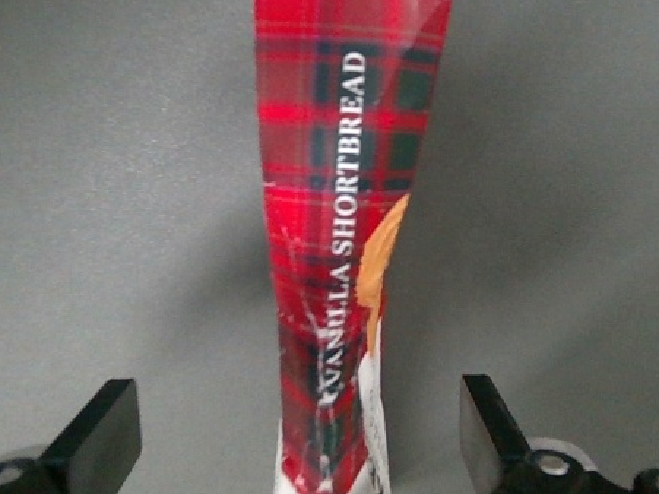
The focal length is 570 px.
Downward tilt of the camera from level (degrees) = 72 deg
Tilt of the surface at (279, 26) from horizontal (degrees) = 31 deg
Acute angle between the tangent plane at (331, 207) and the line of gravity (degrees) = 82 deg
